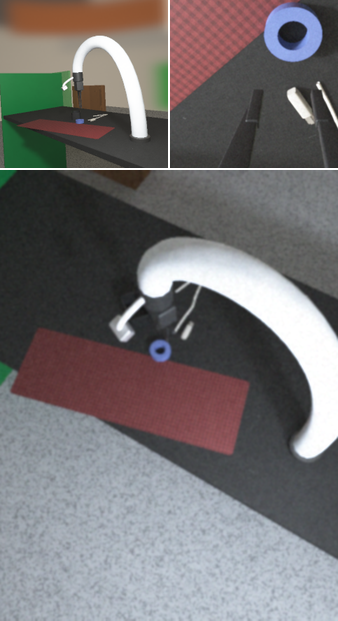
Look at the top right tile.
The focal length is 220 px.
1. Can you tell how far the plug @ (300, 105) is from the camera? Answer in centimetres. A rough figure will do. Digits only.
28
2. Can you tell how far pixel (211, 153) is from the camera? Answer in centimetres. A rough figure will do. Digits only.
37
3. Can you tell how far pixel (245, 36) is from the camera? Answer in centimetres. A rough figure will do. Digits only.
25
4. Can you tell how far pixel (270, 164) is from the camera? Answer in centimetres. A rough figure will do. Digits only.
37
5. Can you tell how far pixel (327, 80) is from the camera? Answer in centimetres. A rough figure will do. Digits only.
27
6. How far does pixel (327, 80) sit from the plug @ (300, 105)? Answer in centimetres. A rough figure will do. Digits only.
4
